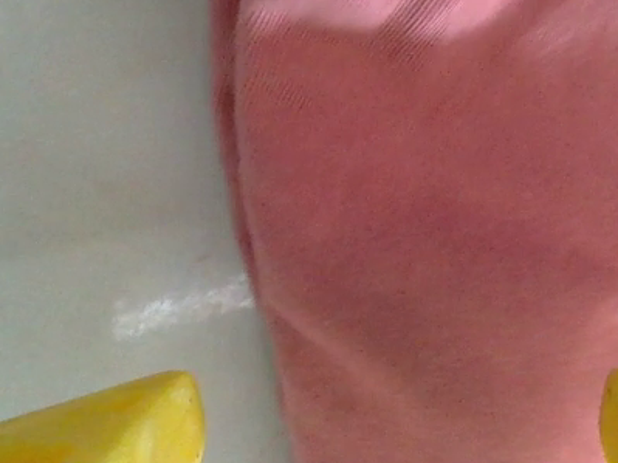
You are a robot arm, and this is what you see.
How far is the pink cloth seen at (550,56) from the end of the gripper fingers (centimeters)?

approximately 6.1 cm

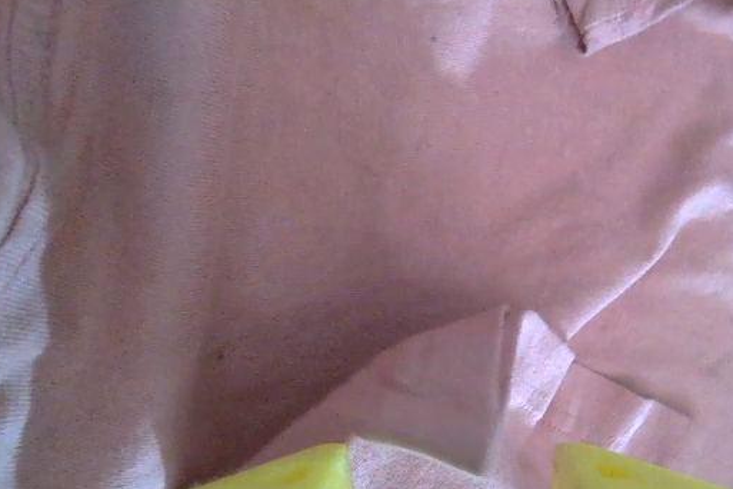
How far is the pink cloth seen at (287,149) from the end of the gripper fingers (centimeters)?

approximately 9.0 cm

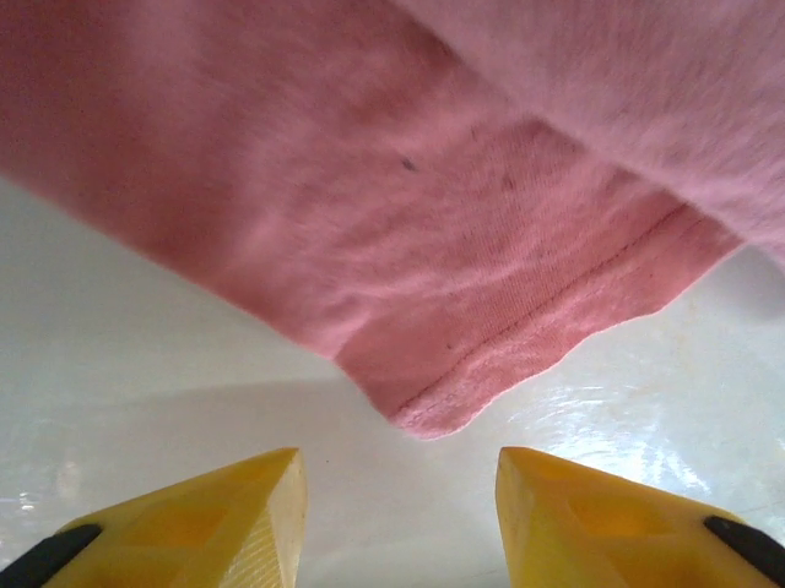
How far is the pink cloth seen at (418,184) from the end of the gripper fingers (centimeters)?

approximately 5.5 cm

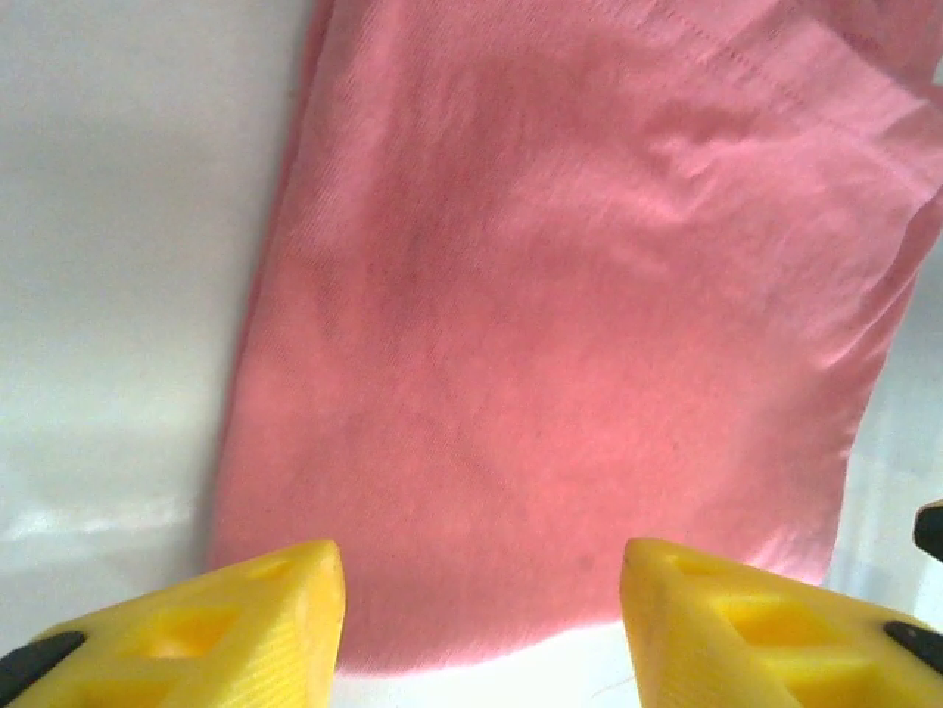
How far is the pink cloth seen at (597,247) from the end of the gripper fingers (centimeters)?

approximately 11.2 cm

